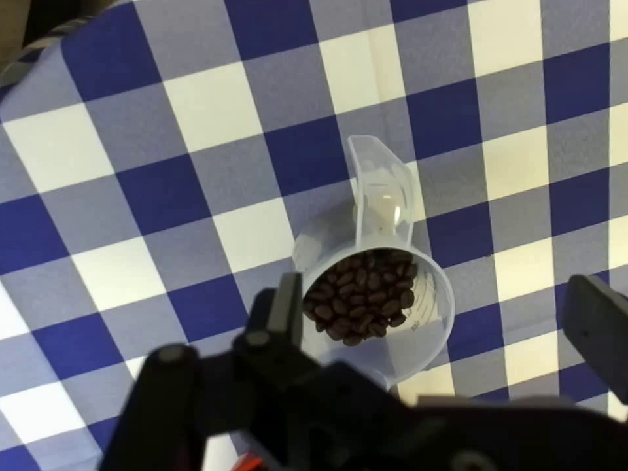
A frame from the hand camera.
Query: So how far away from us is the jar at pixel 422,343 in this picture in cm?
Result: 27.8 centimeters
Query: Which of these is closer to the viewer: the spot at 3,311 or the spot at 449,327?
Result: the spot at 449,327
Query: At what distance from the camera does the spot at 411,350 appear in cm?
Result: 28.4 centimeters
